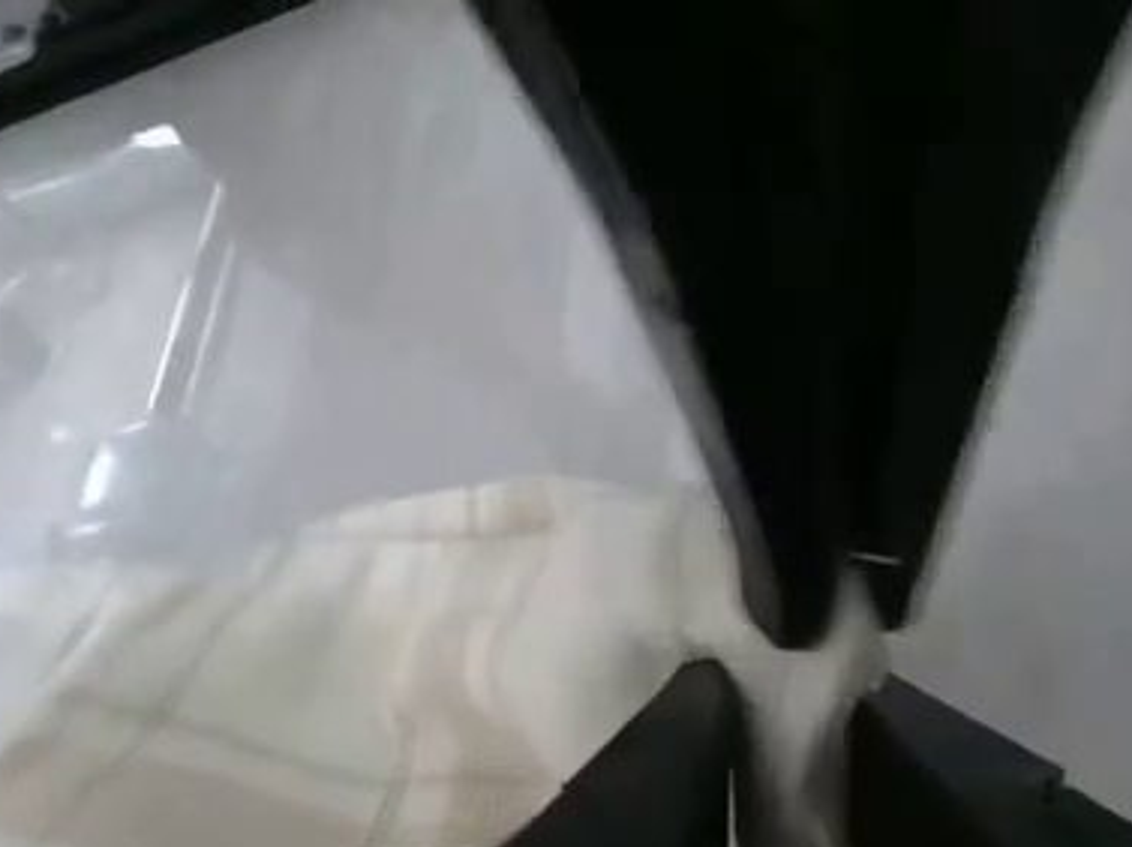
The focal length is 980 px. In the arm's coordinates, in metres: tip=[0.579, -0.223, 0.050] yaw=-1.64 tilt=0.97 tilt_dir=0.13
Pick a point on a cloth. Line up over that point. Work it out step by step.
Cloth: at (259, 737)
Where the gripper would land: (773, 721)
Gap right in the image ≈ -0.106 m
Gap up in the image ≈ 0.028 m
Image right, in the arm's axes = (cos(yaw), sin(yaw)) = (cos(-1.64), sin(-1.64)) = (-0.069, -0.998)
Image up, in the arm's axes = (-sin(yaw), cos(yaw)) = (0.998, -0.069)
Move = gap right × image right + gap up × image up = -0.106 × (-0.069, -0.998) + 0.028 × (0.998, -0.069) = (0.035, 0.104) m
Target = tip + move = (0.579, -0.223) + (0.035, 0.104) = (0.614, -0.119) m
Length of the move = √(0.035² + 0.104²) = 0.110 m
Lined up before the move (within 0.02 m)? 0.110 ≥ 0.02, so no
